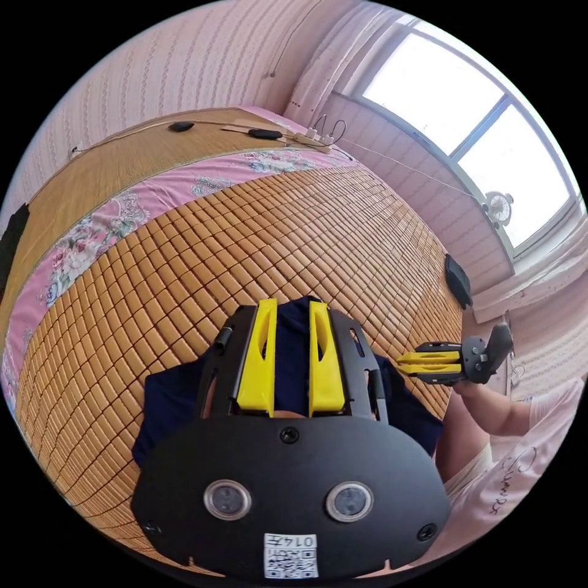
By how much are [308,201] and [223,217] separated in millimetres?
266

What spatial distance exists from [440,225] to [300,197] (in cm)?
165.6

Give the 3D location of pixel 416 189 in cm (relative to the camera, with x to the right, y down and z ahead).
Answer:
(113.6, -105.5, 119.0)

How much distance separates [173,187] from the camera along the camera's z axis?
1.082ft

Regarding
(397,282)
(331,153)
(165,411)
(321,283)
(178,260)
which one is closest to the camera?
(165,411)

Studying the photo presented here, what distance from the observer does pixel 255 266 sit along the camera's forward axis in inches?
12.77

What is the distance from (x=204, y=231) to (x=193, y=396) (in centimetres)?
31.2

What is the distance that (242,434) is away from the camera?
44mm

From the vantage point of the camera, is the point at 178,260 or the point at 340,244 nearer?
the point at 178,260

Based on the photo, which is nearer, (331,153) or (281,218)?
(281,218)

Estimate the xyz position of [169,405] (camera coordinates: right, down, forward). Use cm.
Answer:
(-18.6, 15.2, 17.8)

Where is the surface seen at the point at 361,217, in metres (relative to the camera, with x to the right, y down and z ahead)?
(0.225, -0.292, 0.543)

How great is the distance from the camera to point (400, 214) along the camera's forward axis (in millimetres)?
717

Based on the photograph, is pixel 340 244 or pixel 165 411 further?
pixel 340 244

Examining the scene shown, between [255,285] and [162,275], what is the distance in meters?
0.18

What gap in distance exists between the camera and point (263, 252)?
34.3 centimetres

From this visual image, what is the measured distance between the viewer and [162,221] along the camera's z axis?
28.8 centimetres

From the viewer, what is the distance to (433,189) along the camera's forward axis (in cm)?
108.0

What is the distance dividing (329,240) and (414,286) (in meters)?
0.34

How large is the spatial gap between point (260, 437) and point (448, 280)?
3.130 feet

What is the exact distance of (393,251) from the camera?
534 millimetres

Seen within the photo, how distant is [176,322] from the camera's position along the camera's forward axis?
23.6 cm

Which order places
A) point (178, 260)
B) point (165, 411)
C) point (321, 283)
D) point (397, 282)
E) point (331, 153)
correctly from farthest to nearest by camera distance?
1. point (331, 153)
2. point (397, 282)
3. point (321, 283)
4. point (178, 260)
5. point (165, 411)
